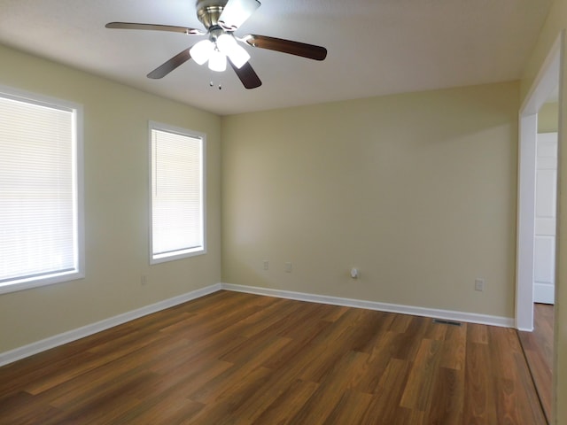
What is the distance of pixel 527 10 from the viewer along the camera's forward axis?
2.29 metres

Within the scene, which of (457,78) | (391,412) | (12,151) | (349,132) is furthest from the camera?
(349,132)

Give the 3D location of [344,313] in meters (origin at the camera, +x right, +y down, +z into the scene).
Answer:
(0.70, 1.17, 4.19)

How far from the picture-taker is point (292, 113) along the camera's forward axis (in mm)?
4777

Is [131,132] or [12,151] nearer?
[12,151]

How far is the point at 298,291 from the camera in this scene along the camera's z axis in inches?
189

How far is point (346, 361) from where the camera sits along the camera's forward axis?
2959mm

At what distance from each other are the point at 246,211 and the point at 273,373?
2.74m

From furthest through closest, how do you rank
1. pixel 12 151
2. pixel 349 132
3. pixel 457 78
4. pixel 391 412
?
1. pixel 349 132
2. pixel 457 78
3. pixel 12 151
4. pixel 391 412

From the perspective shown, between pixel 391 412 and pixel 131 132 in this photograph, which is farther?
pixel 131 132

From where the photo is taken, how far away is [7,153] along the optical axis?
9.61 feet

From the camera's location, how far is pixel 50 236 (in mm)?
3260

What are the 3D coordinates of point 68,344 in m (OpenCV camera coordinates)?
(-1.93, 1.19, 3.28)

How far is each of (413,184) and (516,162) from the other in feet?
3.32

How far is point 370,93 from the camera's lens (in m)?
4.14

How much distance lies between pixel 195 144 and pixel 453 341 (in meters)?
3.78

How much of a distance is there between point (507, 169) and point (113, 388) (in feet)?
13.2

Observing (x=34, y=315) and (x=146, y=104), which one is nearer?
(x=34, y=315)

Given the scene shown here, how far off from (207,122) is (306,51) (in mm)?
3151

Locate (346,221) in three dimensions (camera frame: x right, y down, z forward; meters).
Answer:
(0.78, 0.11, 4.49)

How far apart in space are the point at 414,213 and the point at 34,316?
3839mm

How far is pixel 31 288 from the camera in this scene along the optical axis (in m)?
3.07

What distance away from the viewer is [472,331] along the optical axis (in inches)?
142
